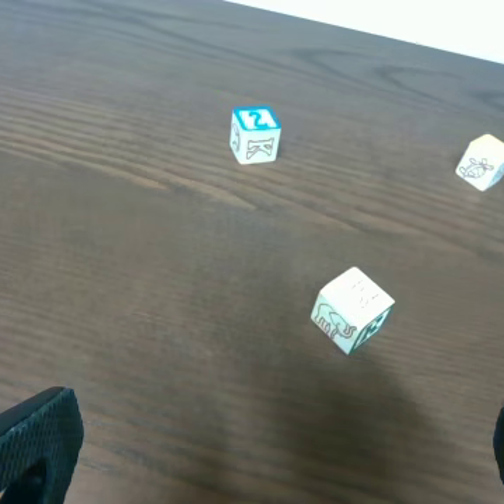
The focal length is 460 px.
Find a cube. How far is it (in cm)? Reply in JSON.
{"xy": [352, 310], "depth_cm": 23.4}
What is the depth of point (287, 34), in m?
0.508
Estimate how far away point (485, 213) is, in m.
0.353
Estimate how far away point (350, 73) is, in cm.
46.8
